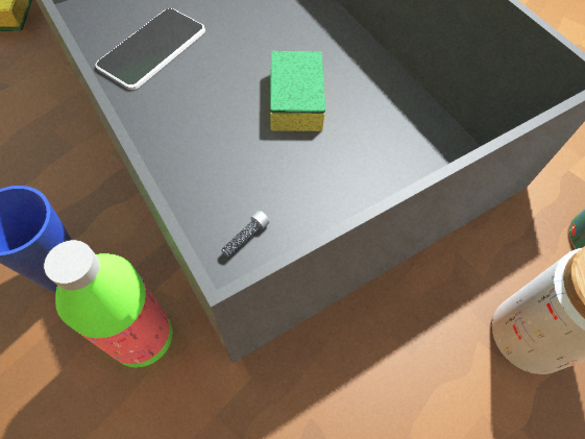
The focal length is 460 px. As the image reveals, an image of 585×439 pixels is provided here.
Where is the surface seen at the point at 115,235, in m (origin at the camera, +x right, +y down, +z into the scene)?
(-0.195, 0.017, 0.505)

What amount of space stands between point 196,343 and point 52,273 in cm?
19.1

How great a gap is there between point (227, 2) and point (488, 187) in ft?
1.580

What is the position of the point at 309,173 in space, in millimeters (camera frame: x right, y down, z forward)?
(20, -55, 550)

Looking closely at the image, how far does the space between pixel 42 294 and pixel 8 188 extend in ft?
0.415

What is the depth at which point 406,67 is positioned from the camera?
0.637 m

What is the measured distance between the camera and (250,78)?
62.2 cm

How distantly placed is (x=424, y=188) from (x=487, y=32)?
25.6 centimetres

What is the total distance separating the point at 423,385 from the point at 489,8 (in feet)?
1.269

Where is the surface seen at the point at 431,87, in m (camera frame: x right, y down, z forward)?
(0.183, -0.175, 0.610)

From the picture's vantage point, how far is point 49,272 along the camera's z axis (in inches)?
11.46

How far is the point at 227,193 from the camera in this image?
0.533 metres

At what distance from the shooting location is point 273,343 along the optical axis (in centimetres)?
45.3

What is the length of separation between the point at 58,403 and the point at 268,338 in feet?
0.656

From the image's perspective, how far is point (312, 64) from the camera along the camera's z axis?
0.584 metres

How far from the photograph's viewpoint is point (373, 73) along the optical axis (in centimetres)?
63.5

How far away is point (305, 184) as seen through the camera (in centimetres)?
54.2

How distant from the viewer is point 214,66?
2.072 feet
